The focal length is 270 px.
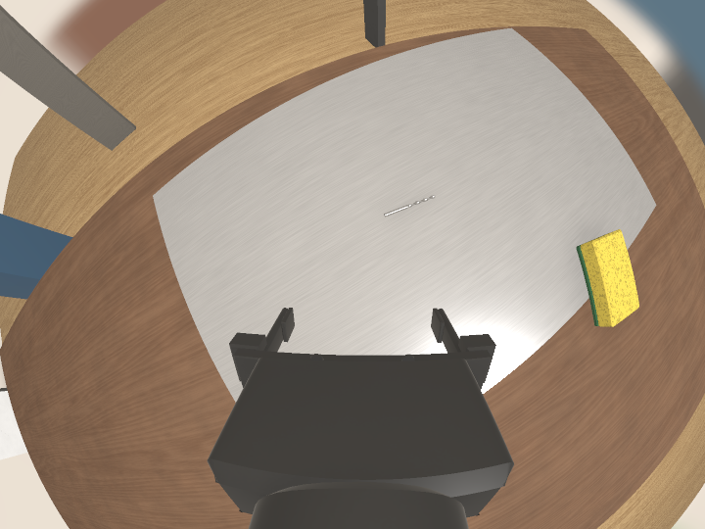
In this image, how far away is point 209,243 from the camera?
0.799ft

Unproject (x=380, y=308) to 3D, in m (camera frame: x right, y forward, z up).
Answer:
(0.023, 0.223, -0.036)

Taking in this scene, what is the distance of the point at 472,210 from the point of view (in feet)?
0.758

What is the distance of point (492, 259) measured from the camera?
0.223m

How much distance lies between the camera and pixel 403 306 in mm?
222

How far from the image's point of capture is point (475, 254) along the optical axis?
22.5 cm

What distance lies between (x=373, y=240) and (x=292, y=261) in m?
0.073

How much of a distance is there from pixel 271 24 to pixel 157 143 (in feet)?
3.876

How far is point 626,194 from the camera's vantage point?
221mm

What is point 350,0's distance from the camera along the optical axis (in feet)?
4.550

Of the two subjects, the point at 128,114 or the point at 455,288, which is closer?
the point at 455,288

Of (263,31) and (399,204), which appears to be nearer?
(399,204)

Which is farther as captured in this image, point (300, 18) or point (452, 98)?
point (300, 18)

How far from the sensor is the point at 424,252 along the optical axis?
22.8 cm

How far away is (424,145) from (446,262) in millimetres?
116

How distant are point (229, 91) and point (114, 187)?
97.6 centimetres

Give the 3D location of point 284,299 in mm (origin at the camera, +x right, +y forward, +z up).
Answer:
(-59, 230, -30)

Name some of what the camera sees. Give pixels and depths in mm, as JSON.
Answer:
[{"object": "sponge", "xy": [608, 278], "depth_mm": 181}]
